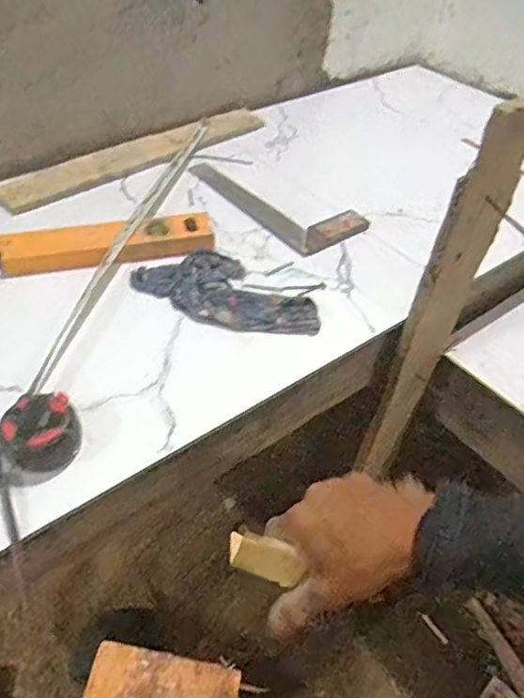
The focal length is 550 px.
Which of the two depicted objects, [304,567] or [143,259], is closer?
[304,567]

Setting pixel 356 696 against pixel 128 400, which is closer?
pixel 128 400

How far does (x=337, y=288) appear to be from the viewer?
28.04 inches

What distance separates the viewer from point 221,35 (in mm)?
950

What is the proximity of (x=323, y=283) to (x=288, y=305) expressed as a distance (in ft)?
0.24

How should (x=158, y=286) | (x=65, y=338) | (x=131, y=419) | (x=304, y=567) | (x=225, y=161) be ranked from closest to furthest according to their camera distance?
1. (x=304, y=567)
2. (x=131, y=419)
3. (x=65, y=338)
4. (x=158, y=286)
5. (x=225, y=161)

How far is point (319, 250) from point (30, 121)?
1.664ft

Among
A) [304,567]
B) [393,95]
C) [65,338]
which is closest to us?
[304,567]

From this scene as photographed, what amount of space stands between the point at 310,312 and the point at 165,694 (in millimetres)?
447

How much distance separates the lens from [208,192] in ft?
2.83

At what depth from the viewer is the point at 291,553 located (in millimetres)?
408

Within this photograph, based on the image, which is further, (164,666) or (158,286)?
(158,286)

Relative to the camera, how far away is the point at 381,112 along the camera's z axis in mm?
1169

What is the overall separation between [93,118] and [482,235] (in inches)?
26.03

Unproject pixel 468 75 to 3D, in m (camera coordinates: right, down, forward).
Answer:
(0.477, -0.634, 1.264)

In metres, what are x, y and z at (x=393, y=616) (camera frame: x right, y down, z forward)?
(0.290, 0.589, 1.199)

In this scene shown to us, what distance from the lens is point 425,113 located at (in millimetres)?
1095

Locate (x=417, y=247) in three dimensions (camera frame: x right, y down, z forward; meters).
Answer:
(0.232, -0.152, 0.815)

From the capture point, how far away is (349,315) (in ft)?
2.22

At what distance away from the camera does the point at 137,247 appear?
707mm

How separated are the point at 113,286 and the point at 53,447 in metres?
0.26

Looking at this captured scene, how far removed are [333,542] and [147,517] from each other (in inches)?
19.77

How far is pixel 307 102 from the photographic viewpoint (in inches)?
45.95
